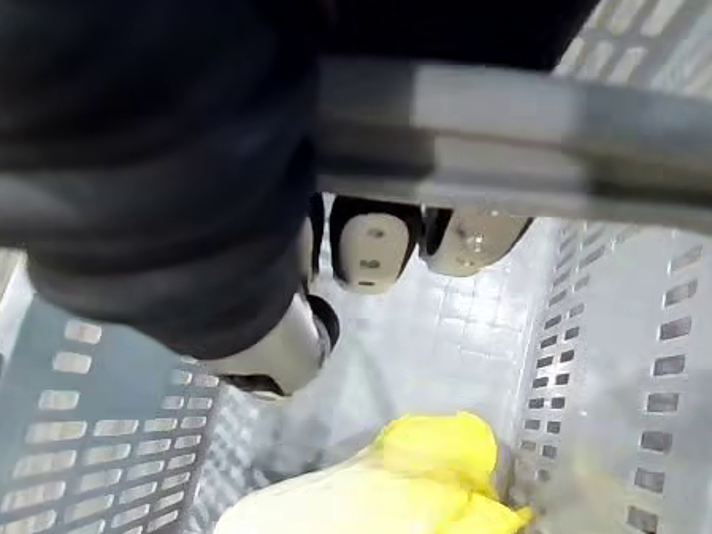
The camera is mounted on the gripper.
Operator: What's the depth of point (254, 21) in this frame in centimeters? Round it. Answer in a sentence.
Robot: That's 5 cm.
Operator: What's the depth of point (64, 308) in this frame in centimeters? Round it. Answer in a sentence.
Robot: That's 6 cm.
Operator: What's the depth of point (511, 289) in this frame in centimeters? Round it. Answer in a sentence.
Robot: That's 35 cm.
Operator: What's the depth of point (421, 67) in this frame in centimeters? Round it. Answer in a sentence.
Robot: That's 6 cm.
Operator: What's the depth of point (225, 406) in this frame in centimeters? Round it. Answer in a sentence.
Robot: That's 33 cm.
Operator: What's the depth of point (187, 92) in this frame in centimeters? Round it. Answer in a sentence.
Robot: That's 5 cm.
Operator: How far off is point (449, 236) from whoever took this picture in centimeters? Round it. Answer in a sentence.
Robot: Point (449, 236) sits about 10 cm away.
